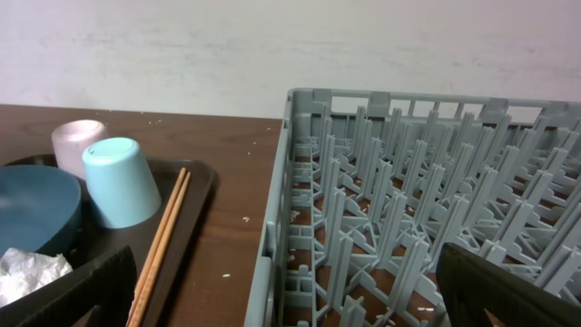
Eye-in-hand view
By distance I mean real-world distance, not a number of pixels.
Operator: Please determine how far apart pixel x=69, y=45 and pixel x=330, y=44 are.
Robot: 50.0 centimeters.
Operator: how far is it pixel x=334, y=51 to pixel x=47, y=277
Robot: 50.3 centimeters.
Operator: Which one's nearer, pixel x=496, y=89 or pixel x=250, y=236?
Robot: Pixel x=250, y=236.
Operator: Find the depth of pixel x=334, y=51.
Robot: 53.4 centimeters.
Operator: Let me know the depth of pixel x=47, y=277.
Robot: 23.2 centimeters.
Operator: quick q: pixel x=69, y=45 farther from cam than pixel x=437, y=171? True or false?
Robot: True.
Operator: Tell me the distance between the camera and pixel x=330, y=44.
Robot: 52.9 centimeters.
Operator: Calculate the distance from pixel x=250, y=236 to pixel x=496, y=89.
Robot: 52.9 centimeters.
